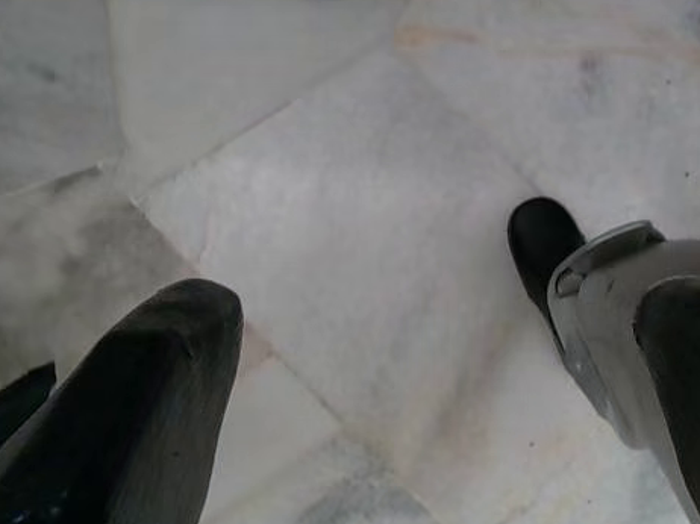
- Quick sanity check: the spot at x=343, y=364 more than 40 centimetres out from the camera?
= Yes
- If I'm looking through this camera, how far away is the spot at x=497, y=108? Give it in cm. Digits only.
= 61.3
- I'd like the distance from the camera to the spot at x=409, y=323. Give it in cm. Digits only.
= 64.5
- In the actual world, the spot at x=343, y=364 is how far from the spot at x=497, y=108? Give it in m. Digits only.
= 0.310
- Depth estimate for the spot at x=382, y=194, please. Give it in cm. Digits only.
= 64.2
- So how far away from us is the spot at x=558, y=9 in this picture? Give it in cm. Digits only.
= 59.6
